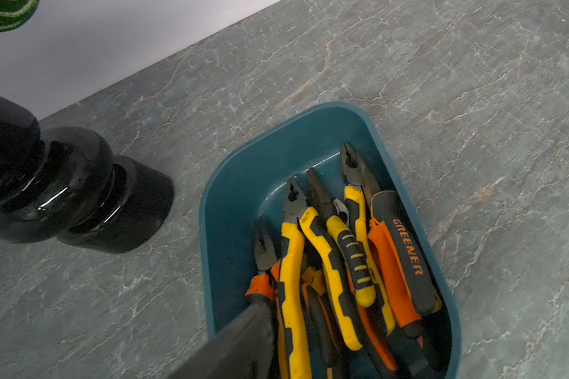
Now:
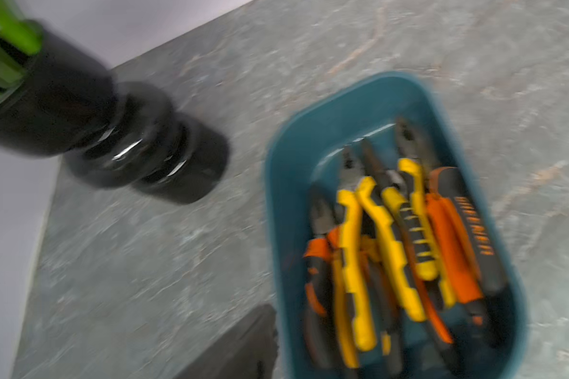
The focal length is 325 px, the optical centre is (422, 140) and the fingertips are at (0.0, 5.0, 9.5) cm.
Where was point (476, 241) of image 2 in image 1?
[411, 262]
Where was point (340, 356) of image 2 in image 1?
out of view
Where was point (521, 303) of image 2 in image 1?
[456, 320]
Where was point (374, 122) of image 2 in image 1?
[321, 153]
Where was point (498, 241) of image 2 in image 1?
[432, 260]
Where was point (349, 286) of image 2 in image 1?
[286, 321]
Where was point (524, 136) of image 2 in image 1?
[465, 156]
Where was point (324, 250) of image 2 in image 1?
[265, 286]
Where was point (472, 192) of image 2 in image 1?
[409, 214]
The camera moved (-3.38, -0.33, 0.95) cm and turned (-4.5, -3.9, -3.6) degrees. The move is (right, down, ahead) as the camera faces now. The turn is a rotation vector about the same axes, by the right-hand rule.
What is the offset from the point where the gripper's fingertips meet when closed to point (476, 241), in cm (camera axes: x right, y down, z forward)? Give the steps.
Same point in image 1: (411, 262)
Lens distortion: small
Without the rotation = (411, 262) rotated by (4.5, 3.9, 3.6) degrees = (426, 233)
Shift in x = 426 - 476 = -50 px
Pixels from centre = 426 - 422 = 4 px
Depth = (focal length · move right - pixels from centre · move ahead) / shift = (325 · (-3.38) - 4 · 0.95) / (-50) = (-1098.5 - 3.8) / (-50) = -1102.3 / (-50) = 22.0 cm
Right of the camera ≈ 3.7 cm
Down from the camera ≈ 6.5 cm
Offset = (right, down, depth) - fingertips = (3.7, 6.5, 22.0) - (0.0, 5.0, 9.5) = (3.7, 1.5, 12.5) cm
Between the fingers? no
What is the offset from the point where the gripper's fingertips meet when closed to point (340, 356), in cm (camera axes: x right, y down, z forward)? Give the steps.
Same point in image 1: out of view, so can't triangulate
Depth ≈ 24.3 cm
Right of the camera ≈ -6.2 cm
Down from the camera ≈ 15.2 cm
Offset = (right, down, depth) - fingertips = (-6.2, 15.2, 24.3) - (0.0, 5.0, 9.5) = (-6.2, 10.2, 14.8) cm
Between the fingers? no
